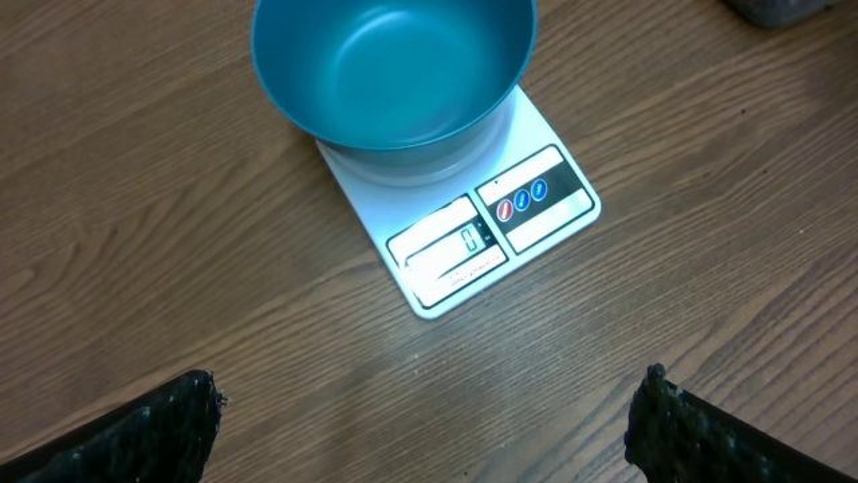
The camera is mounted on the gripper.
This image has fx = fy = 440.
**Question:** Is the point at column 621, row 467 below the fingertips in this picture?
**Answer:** Yes.

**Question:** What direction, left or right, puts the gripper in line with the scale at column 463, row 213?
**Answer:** That's right.

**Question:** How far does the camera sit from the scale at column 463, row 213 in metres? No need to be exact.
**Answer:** The depth is 0.31 meters.

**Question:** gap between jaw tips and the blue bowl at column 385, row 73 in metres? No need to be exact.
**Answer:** About 0.27 meters.

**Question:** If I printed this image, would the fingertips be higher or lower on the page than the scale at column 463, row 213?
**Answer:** In the image, the fingertips appear lower than the scale at column 463, row 213.

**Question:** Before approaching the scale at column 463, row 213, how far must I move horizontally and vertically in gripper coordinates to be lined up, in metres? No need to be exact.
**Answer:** Shift 0.02 meters right and 0.04 meters down.

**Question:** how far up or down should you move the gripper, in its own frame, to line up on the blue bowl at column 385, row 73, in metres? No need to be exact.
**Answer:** The gripper should go 0.04 meters up.

